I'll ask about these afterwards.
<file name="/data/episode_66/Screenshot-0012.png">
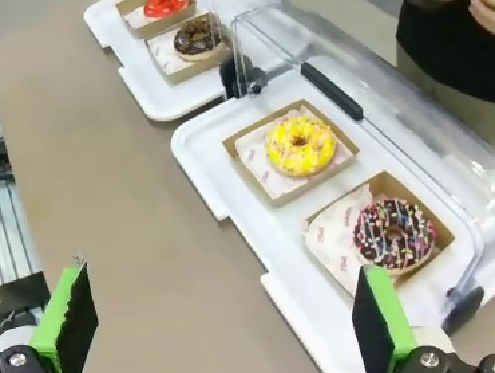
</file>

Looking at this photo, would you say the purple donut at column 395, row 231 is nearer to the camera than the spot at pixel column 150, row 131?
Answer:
Yes
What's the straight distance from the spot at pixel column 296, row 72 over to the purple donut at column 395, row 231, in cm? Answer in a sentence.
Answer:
Measured in 3D, the distance from the spot at pixel column 296, row 72 to the purple donut at column 395, row 231 is 33.6 cm.
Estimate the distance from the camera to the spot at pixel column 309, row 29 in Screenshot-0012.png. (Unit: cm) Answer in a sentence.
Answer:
The spot at pixel column 309, row 29 in Screenshot-0012.png lies at roughly 58.4 cm from the camera.
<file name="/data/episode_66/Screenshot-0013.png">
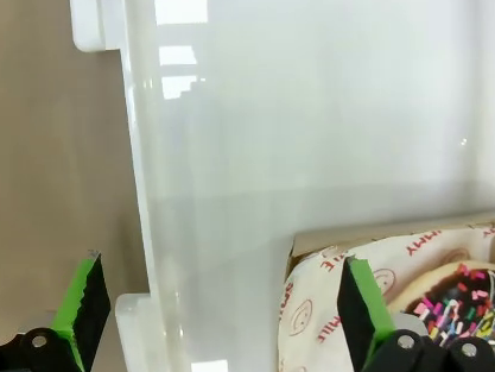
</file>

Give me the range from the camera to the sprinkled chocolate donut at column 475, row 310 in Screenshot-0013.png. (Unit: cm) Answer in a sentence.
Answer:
In camera coordinates, the sprinkled chocolate donut at column 475, row 310 in Screenshot-0013.png has a depth of 16.6 cm.
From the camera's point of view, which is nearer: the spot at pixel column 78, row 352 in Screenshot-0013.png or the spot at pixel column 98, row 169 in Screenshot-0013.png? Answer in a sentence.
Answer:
Between the spot at pixel column 98, row 169 in Screenshot-0013.png and the spot at pixel column 78, row 352 in Screenshot-0013.png, the nearer to the camera turns out to be the spot at pixel column 78, row 352 in Screenshot-0013.png.
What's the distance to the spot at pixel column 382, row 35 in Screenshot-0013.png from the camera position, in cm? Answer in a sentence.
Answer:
The spot at pixel column 382, row 35 in Screenshot-0013.png lies at roughly 16.2 cm from the camera.
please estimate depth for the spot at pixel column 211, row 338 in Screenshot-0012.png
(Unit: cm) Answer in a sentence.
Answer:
In camera coordinates, the spot at pixel column 211, row 338 in Screenshot-0012.png has a depth of 54.5 cm.
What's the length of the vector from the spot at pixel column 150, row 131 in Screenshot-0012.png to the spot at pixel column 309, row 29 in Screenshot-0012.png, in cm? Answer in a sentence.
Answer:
The distance of the spot at pixel column 150, row 131 in Screenshot-0012.png from the spot at pixel column 309, row 29 in Screenshot-0012.png is about 31.0 cm.
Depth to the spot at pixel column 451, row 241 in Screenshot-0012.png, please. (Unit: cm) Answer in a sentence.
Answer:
The spot at pixel column 451, row 241 in Screenshot-0012.png appears at a camera distance of 53.7 cm.
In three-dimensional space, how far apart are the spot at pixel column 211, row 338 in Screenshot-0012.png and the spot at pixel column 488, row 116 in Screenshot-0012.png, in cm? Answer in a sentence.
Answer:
The segment joining the spot at pixel column 211, row 338 in Screenshot-0012.png and the spot at pixel column 488, row 116 in Screenshot-0012.png has a length of 72.5 cm.
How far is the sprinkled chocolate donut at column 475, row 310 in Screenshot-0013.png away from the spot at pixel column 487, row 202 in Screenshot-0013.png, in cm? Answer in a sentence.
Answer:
As the crow flies, the sprinkled chocolate donut at column 475, row 310 in Screenshot-0013.png to the spot at pixel column 487, row 202 in Screenshot-0013.png is 5.5 cm.
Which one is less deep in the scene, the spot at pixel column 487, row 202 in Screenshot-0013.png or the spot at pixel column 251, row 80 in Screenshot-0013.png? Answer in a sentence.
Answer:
Of the spot at pixel column 487, row 202 in Screenshot-0013.png and the spot at pixel column 251, row 80 in Screenshot-0013.png, the camera is closer to the spot at pixel column 251, row 80 in Screenshot-0013.png.
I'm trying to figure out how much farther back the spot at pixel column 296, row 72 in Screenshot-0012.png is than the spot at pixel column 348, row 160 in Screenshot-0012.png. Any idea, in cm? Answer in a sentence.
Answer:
Depth-wise, the spot at pixel column 296, row 72 in Screenshot-0012.png exceeds the spot at pixel column 348, row 160 in Screenshot-0012.png by 12.6 cm.
